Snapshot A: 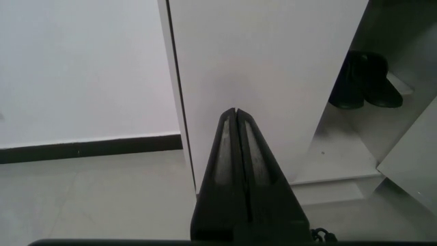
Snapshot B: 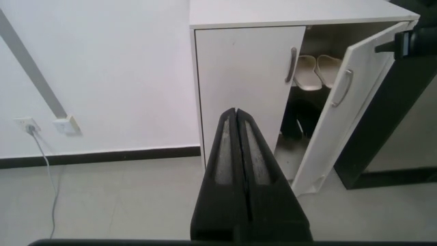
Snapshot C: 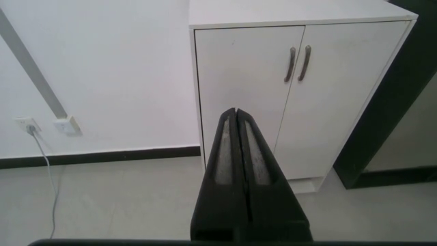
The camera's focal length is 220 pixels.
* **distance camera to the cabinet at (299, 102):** 55.2 cm.
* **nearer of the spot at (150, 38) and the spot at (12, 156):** The spot at (150, 38).
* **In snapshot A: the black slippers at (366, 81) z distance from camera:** 39.9 cm.
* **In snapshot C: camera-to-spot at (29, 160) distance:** 95.8 cm.
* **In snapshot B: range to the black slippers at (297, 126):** 72.1 cm.
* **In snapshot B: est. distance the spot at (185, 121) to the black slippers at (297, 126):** 41.4 cm.
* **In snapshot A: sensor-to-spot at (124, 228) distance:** 52.9 cm.
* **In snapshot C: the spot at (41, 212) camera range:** 84.9 cm.
